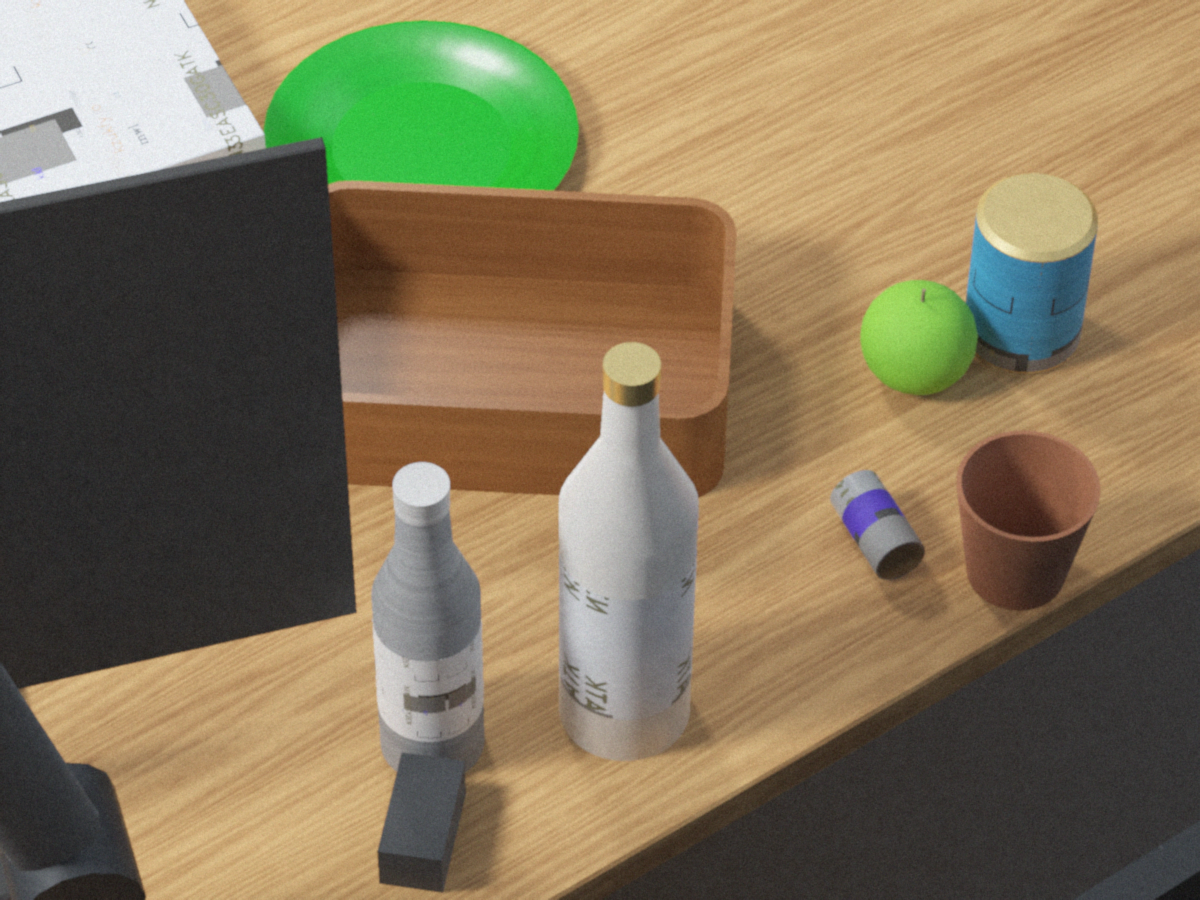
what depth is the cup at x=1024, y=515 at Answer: 2.28 meters
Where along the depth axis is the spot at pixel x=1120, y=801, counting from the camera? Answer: 3.00 meters
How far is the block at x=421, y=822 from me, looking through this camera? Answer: 2.12 meters
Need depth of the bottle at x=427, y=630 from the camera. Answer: 2.07 meters
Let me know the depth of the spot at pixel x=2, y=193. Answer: 2.40 meters
